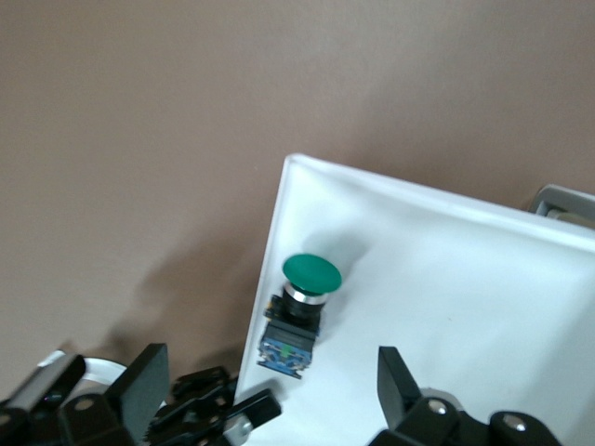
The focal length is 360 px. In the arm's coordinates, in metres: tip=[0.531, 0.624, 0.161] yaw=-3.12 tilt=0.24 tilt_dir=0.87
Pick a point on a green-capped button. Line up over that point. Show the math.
Green-capped button: at (310, 273)
Where the gripper would land: (299, 283)
Error right in the picture ~ 0.007 m
Error up in the picture ~ 0.005 m
Picture right, in the arm's axes = (cos(yaw), sin(yaw)) = (cos(-3.12), sin(-3.12)) = (-1.000, -0.022)
Picture up, in the arm's axes = (-sin(yaw), cos(yaw)) = (0.022, -1.000)
Move = error right * picture right + error up * picture up = 0.007 * (-1.000, -0.022) + 0.005 * (0.022, -1.000) = (-0.007, -0.005) m
New position = tip + move = (0.531, 0.624) + (-0.007, -0.005) = (0.524, 0.619) m
Length of the move = sqrt((-0.007)**2 + (-0.005)**2) = 0.009 m
Lined up already (within 0.02 m)? 0.009 < 0.02, so yes
